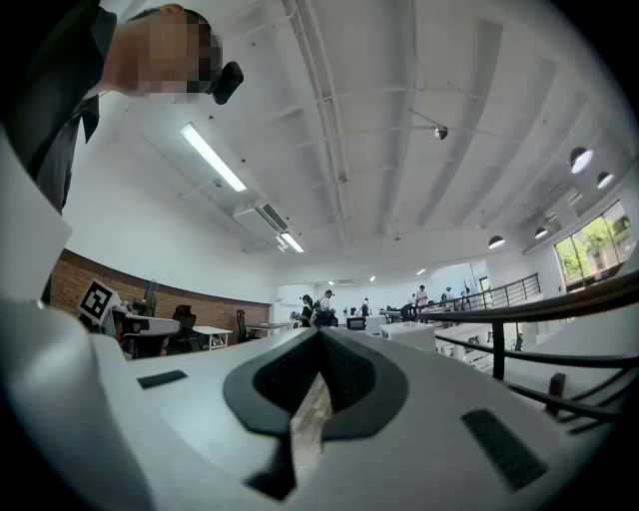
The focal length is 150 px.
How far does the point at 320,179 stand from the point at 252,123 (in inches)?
59.73

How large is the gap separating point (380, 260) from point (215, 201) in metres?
4.806

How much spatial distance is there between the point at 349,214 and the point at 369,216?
30.66 inches

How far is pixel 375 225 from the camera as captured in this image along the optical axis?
14.482ft

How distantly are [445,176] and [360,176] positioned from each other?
2.061 m

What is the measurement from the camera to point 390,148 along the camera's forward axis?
2.167m

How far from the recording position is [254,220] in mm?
2631

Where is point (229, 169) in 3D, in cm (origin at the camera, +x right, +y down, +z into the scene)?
(-121.7, -113.4, 170.2)

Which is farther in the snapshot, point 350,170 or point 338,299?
point 338,299

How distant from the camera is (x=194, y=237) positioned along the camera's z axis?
2576 millimetres

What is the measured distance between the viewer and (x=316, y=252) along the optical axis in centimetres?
526.1

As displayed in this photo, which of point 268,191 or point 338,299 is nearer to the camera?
point 268,191

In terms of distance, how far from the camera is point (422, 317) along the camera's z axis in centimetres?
122.7

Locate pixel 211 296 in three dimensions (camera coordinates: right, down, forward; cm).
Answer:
(-238.7, 97.6, 283.8)

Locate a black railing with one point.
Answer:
[559, 304]

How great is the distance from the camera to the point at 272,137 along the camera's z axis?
1.858 meters

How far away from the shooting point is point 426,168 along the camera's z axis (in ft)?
8.213

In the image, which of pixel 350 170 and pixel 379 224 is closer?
pixel 350 170
